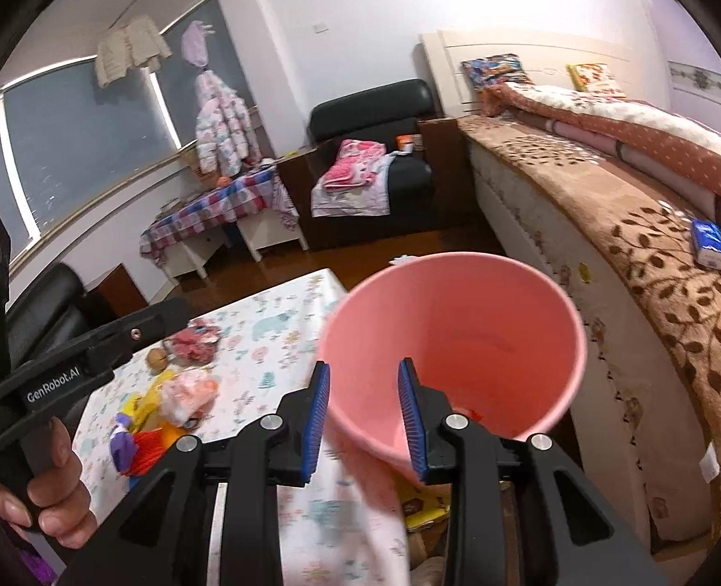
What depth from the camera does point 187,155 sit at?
5.019ft

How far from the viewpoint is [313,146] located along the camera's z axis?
151.9 cm

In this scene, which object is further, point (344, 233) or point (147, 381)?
point (344, 233)

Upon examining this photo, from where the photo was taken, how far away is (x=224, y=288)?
165.3 centimetres

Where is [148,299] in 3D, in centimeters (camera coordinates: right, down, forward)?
(-161.1, 4.9, 174.3)

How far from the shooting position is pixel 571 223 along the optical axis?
40.4 centimetres

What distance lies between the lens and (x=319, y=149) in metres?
1.389

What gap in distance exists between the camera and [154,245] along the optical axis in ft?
5.601

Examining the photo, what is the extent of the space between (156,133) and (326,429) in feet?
9.016

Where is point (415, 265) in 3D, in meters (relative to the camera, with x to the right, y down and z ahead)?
(0.059, -0.029, 0.306)

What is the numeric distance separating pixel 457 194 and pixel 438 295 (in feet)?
3.611

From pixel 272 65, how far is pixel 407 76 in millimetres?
920

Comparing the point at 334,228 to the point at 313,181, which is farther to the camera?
the point at 334,228

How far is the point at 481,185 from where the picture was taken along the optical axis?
109.8 centimetres

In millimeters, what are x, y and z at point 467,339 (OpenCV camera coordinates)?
(135, 59, 341)

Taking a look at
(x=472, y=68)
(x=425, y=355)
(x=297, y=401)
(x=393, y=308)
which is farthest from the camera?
(x=472, y=68)

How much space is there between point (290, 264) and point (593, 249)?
147.6 cm

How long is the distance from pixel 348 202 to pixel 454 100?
0.995 meters

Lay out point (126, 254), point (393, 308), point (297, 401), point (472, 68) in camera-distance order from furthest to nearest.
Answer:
point (126, 254) > point (472, 68) > point (393, 308) > point (297, 401)

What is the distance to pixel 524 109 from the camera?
876 mm

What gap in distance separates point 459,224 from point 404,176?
1.187 ft

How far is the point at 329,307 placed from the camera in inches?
13.88
